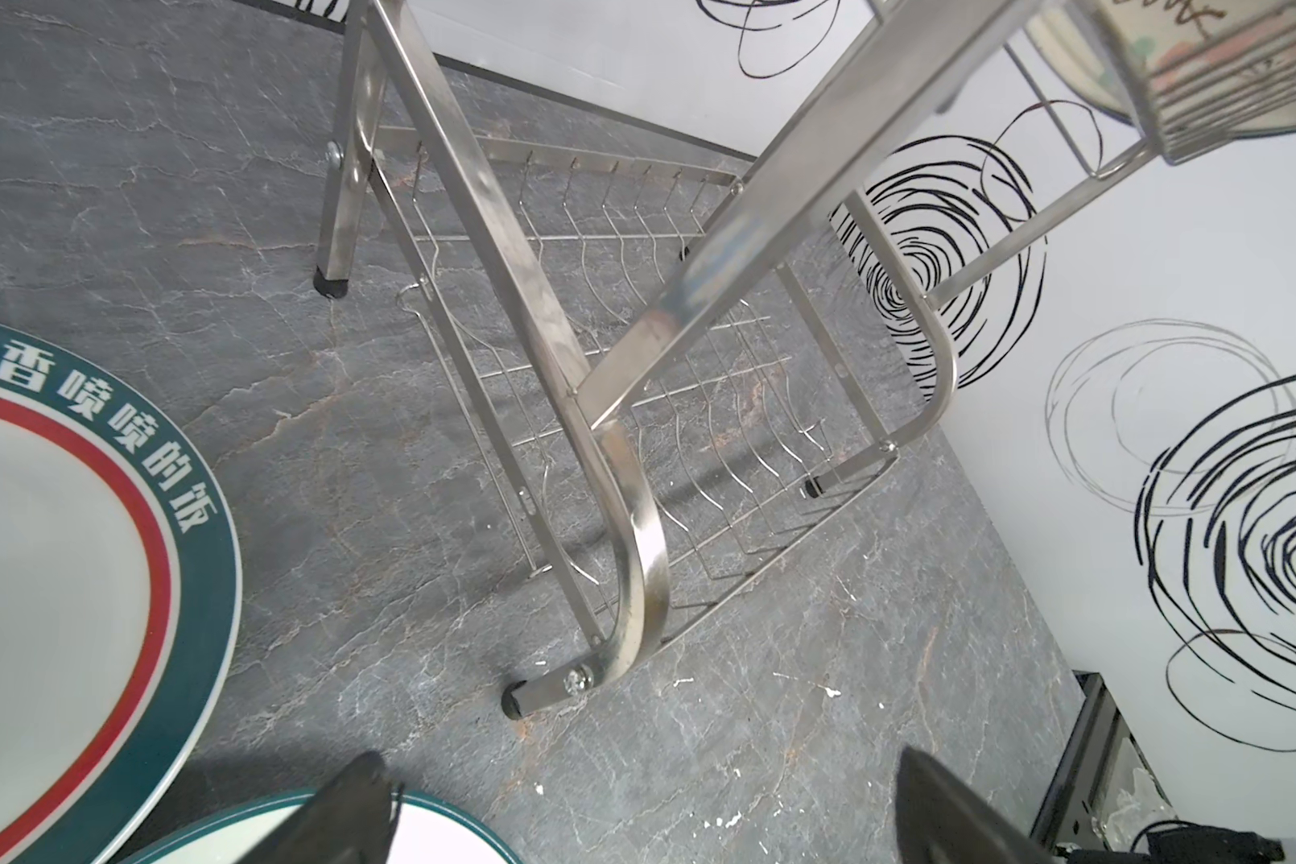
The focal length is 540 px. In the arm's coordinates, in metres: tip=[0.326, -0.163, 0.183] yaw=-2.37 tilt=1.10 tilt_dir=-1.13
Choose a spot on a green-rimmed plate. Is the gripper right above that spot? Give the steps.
Green-rimmed plate: pixel (59, 547)
Going straight down, the gripper lands at: (418, 799)
Gap right in the picture ≈ -0.133 m
Gap up in the picture ≈ 0.070 m
Picture right, in the arm's axes = (cos(yaw), sin(yaw)) = (cos(-2.37), sin(-2.37)) = (-0.717, -0.697)
Picture up, in the arm's axes = (-sin(yaw), cos(yaw)) = (0.697, -0.717)
Move = gap right × picture right + gap up × picture up = -0.133 × (-0.717, -0.697) + 0.070 × (0.697, -0.717) = (0.144, 0.043) m
New position = tip + move = (0.326, -0.163) + (0.144, 0.043) = (0.470, -0.120) m
Distance to move = √(0.144² + 0.043²) = 0.150 m
Lined up (within 0.02 m)? 0.150 ≥ 0.02, so no
